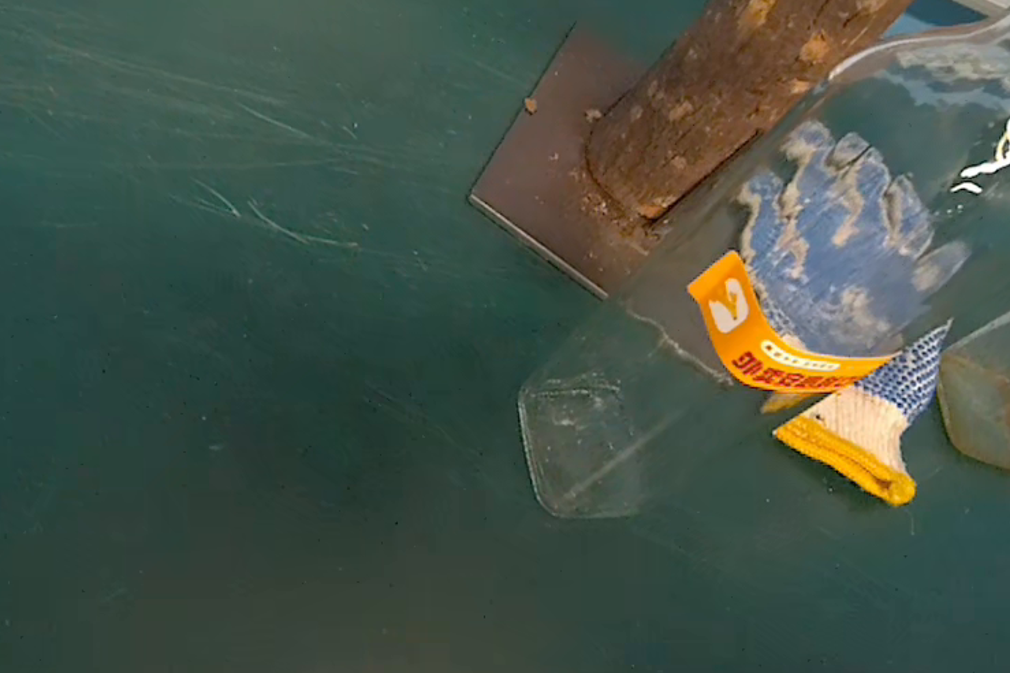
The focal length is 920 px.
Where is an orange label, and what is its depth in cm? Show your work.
Location: (771, 363)
Endpoints: (690, 284), (841, 387)
Span in pixels = √((841 − 690)² + (387 − 284)²) = 183 px
Actual span ≈ 4.8 cm
Depth = focal length × actual span ÷ span in pixels = 920 × 4.8 ÷ 183 = 24.1 cm
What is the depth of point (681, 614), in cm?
33.7
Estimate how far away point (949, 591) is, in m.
0.394
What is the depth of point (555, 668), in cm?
30.8
